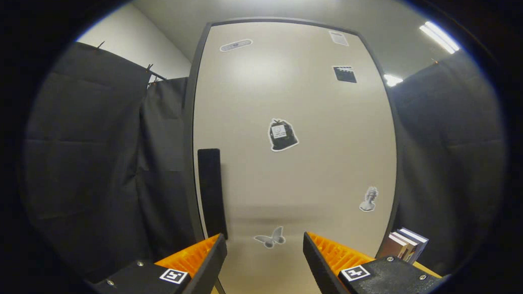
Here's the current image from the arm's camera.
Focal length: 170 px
(1) Is there a dark vertical handle in view? True or false?
Solution: True
(2) camera to the dark bag-shaped sticker seen at (283, 135) distance pls
Solution: Approximately 24.0 centimetres.
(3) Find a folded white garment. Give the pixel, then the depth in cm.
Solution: This image doesn't seem to have a folded white garment in it.
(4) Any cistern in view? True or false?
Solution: False
(5) Locate the small bust sticker with one point.
Solution: (368, 199)
(6) Where in the image do you see the cabinet door, and how far from the camera (in cm)?
Solution: (291, 103), 23.7 centimetres
